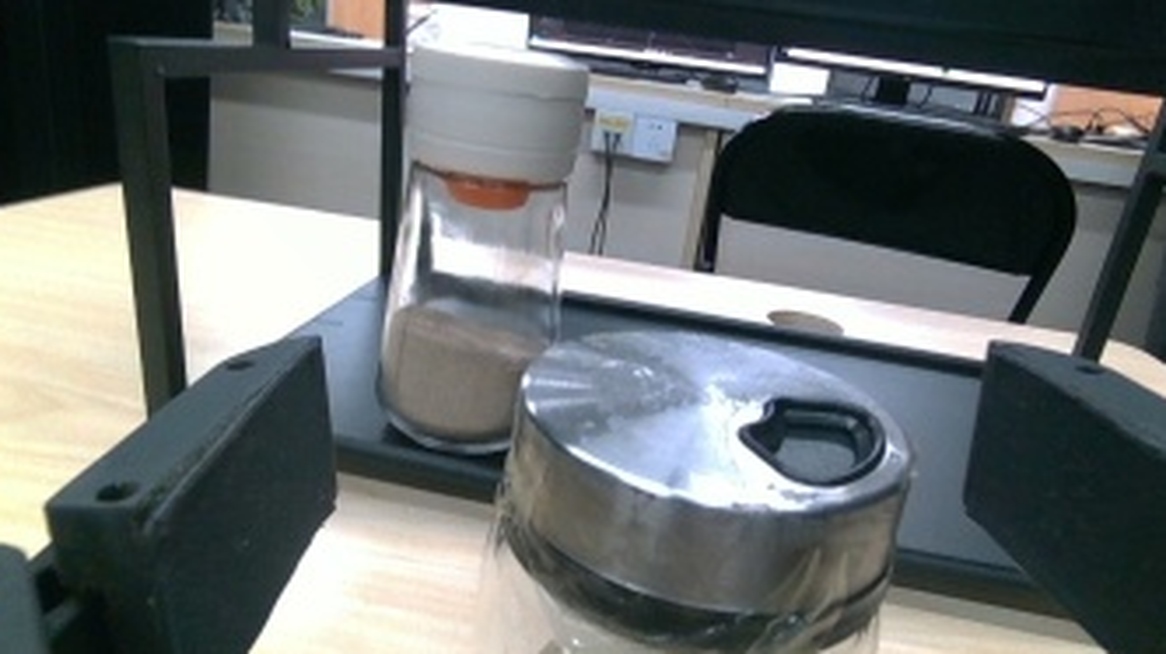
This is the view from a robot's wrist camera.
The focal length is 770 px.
the jar at (495, 106) width across	7.2 cm
the jar at (495, 106) end-to-end length	16.8 cm
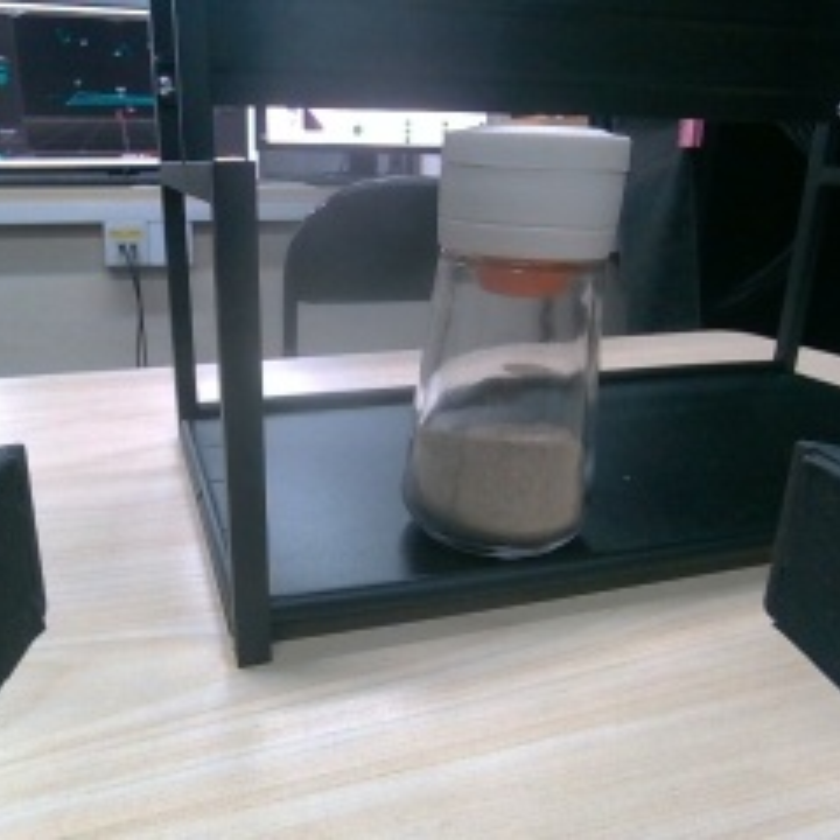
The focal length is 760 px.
the tall jar width across	6.8 cm
the tall jar end-to-end length	16.8 cm
